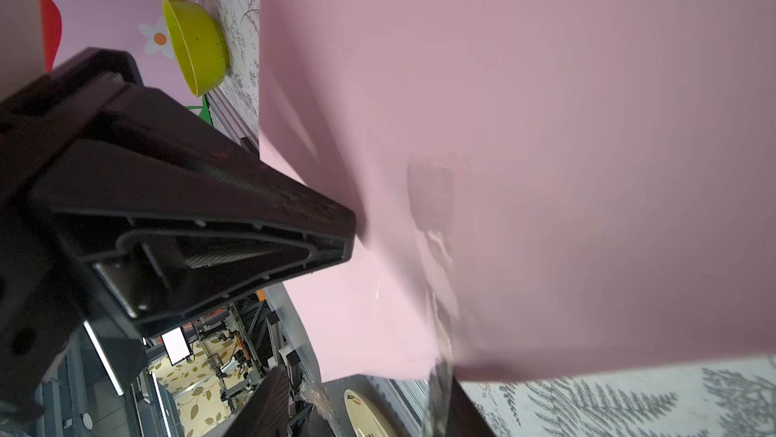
gap between jaw tips and the yellow-green bowl seen at x=198, y=47 (cm)? Roughly is fine.
roughly 42 centimetres

